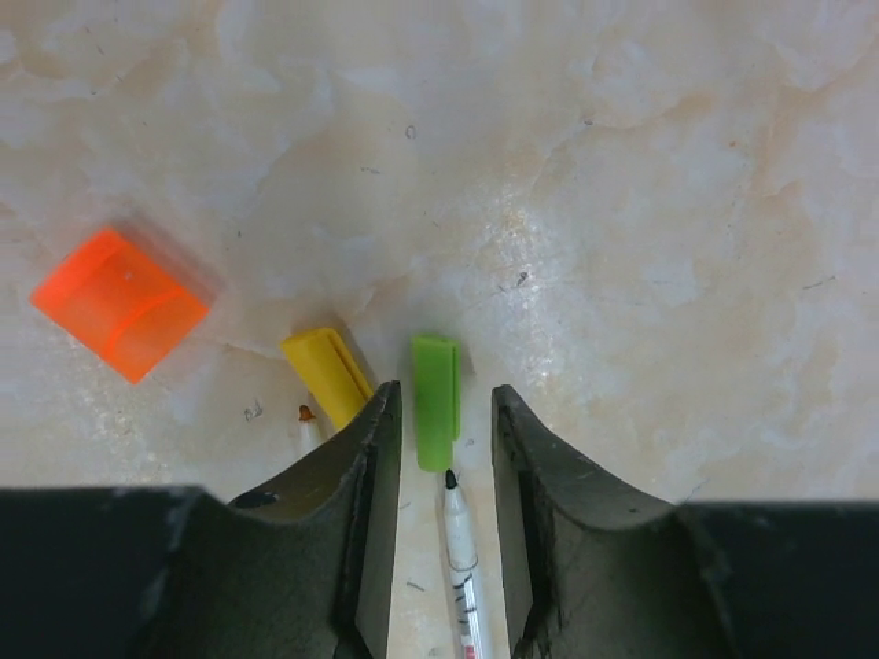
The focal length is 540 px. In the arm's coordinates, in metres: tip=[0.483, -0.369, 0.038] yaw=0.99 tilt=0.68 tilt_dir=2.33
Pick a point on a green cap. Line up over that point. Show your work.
Green cap: pixel (434, 353)
Spot straight below the gripper: (446, 393)
Offset right in the picture ≈ -0.003 m
Offset up in the picture ≈ 0.012 m
Picture right, in the arm's axes = (cos(yaw), sin(yaw)) = (cos(0.99), sin(0.99)) = (0.549, 0.836)
Picture up, in the arm's axes = (-sin(yaw), cos(yaw)) = (-0.836, 0.549)
Move = offset right × picture right + offset up × picture up = -0.003 × (0.549, 0.836) + 0.012 × (-0.836, 0.549) = (-0.012, 0.004) m
Goal = tip + move = (0.483, -0.369) + (-0.012, 0.004) = (0.471, -0.365) m
Length of the move = √((-0.012)² + 0.004²) = 0.013 m
Lined up already (within 0.02 m)? 0.013 < 0.02, so yes
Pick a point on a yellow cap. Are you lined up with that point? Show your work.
Yellow cap: pixel (319, 356)
Spot straight below the gripper: (446, 393)
Offset right in the picture ≈ -0.035 m
Offset up in the picture ≈ 0.013 m
Picture right, in the arm's axes = (cos(yaw), sin(yaw)) = (cos(0.99), sin(0.99)) = (0.549, 0.836)
Picture up, in the arm's axes = (-sin(yaw), cos(yaw)) = (-0.836, 0.549)
Move = offset right × picture right + offset up × picture up = -0.035 × (0.549, 0.836) + 0.013 × (-0.836, 0.549) = (-0.030, -0.022) m
Goal = tip + move = (0.483, -0.369) + (-0.030, -0.022) = (0.453, -0.391) m
Length of the move = √((-0.030)² + (-0.022)²) = 0.037 m
Lined up (within 0.02 m)? 0.037 ≥ 0.02, so no
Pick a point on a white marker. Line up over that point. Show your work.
White marker: pixel (469, 596)
Spot straight below the gripper: (446, 393)
Offset right in the picture ≈ 0.009 m
Offset up in the picture ≈ -0.073 m
Picture right, in the arm's axes = (cos(yaw), sin(yaw)) = (cos(0.99), sin(0.99)) = (0.549, 0.836)
Picture up, in the arm's axes = (-sin(yaw), cos(yaw)) = (-0.836, 0.549)
Move = offset right × picture right + offset up × picture up = 0.009 × (0.549, 0.836) + (-0.073) × (-0.836, 0.549) = (0.066, -0.033) m
Goal = tip + move = (0.483, -0.369) + (0.066, -0.033) = (0.549, -0.402) m
Length of the move = √(0.066² + (-0.033)²) = 0.074 m
Lined up already (within 0.02 m)? 0.074 ≥ 0.02, so no
